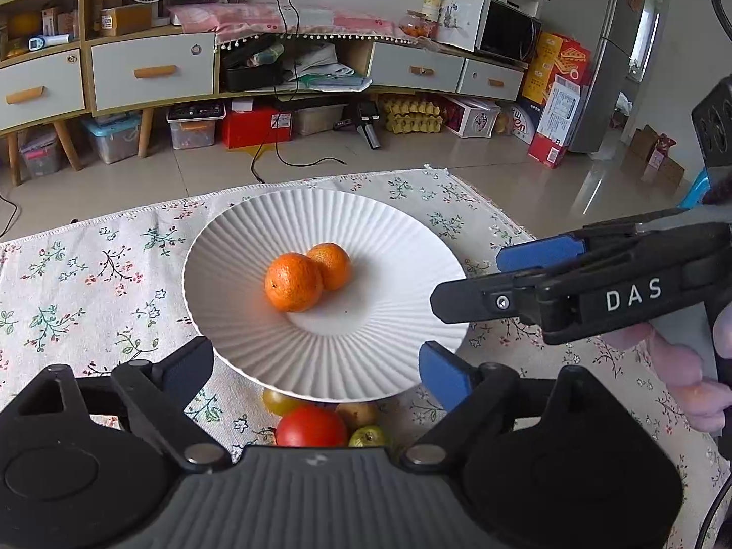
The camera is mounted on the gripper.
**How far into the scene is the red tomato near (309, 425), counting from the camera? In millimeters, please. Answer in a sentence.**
The z-distance from the camera to the red tomato near (309, 425) is 189 millimeters.

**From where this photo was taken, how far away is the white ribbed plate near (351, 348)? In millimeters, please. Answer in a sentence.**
Looking through the camera, the white ribbed plate near (351, 348) is about 254 millimeters away.

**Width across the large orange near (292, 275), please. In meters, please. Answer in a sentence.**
The width of the large orange near (292, 275) is 0.041 meters.

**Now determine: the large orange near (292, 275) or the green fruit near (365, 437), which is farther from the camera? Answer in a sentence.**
Between the large orange near (292, 275) and the green fruit near (365, 437), the greater distance from the camera belongs to the large orange.

